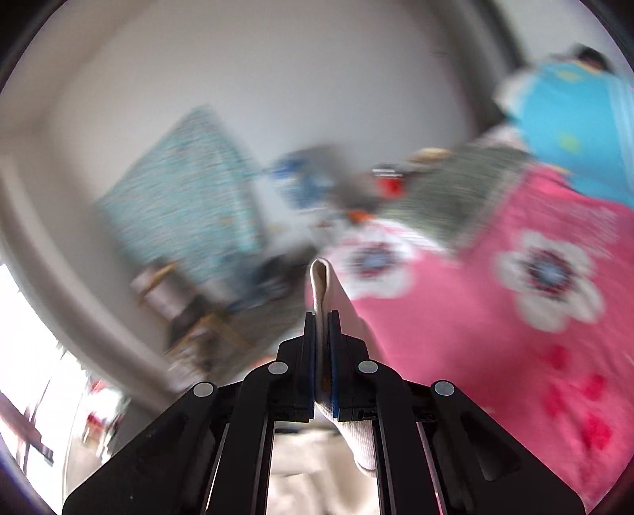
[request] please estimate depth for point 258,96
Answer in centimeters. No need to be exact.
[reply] Looks like 143 cm.
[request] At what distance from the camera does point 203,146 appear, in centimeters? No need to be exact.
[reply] Depth: 149 cm.
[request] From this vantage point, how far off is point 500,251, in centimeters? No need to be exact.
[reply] That's 42 cm.
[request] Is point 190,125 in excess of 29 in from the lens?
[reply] yes
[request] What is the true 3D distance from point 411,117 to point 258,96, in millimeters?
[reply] Around 1252 mm.
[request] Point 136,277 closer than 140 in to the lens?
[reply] yes
